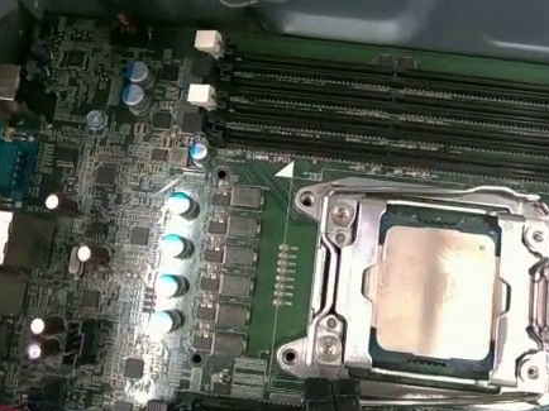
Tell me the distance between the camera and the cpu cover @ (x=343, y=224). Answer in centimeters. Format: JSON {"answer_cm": 17.5}
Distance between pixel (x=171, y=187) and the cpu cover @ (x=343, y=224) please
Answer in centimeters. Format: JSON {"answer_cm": 6.4}
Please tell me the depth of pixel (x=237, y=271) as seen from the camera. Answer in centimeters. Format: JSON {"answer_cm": 17.8}
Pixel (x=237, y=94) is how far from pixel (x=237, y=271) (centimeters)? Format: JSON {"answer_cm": 6.4}
